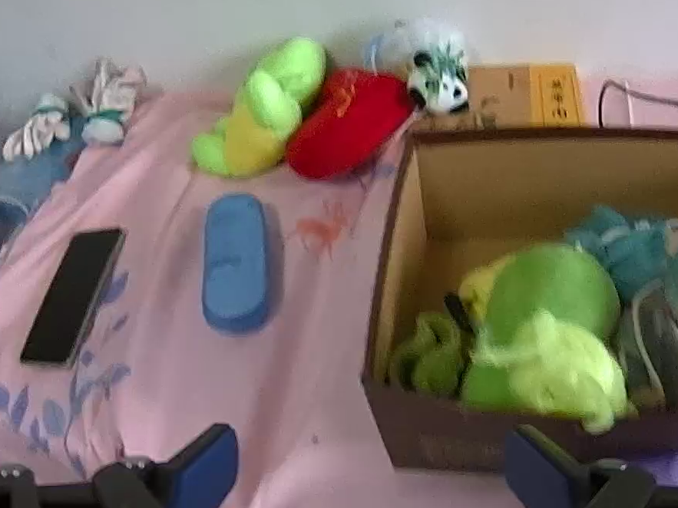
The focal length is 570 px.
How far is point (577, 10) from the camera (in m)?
0.53
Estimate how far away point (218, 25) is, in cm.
61.8
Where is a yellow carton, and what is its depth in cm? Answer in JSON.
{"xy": [534, 96], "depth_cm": 55.8}
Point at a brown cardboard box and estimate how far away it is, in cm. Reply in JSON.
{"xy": [611, 445], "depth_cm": 25.2}
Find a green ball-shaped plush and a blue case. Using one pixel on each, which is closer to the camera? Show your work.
Green ball-shaped plush: pixel (557, 289), depth ≈ 29.3 cm
Blue case: pixel (235, 273), depth ≈ 45.2 cm
Depths: 29.3 < 45.2
Closer to the camera: green ball-shaped plush
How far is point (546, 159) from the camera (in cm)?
38.0
